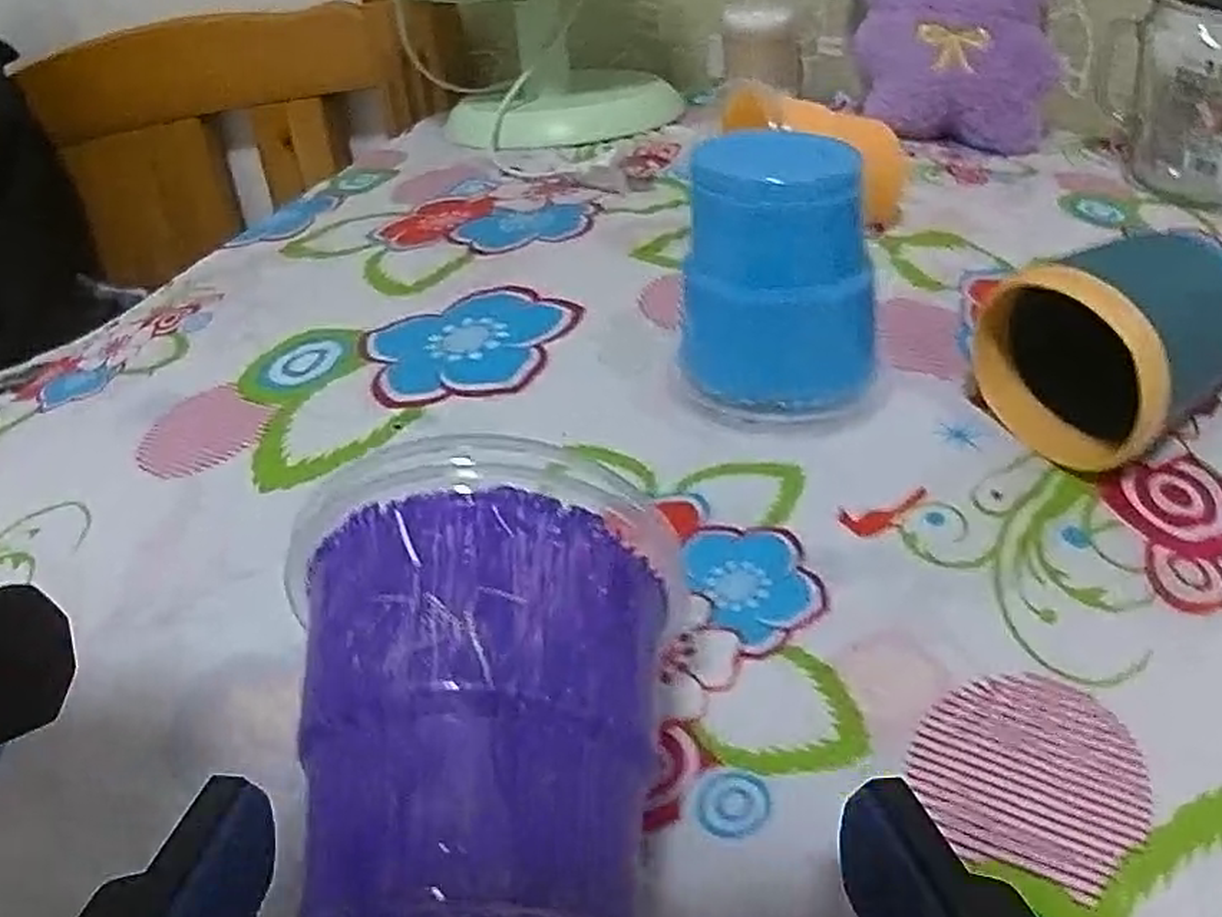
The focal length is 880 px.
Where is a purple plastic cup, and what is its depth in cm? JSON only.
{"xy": [472, 739], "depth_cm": 12.2}
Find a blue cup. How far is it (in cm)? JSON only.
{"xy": [773, 280], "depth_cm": 23.8}
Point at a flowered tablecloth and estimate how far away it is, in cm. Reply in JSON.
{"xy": [1064, 581], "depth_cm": 20.3}
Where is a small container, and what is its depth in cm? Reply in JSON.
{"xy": [756, 43], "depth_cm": 54.2}
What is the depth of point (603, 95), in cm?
55.3
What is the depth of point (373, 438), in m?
0.290
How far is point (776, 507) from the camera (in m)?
0.238
